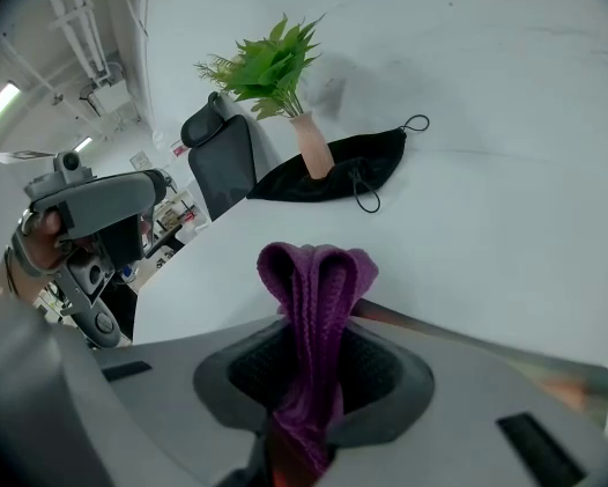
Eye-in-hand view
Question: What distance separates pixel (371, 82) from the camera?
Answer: 23.7 centimeters.

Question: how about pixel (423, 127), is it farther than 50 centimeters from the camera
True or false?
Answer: False.

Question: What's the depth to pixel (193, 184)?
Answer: 125.2 centimeters.

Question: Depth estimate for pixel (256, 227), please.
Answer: 30.7 centimeters.

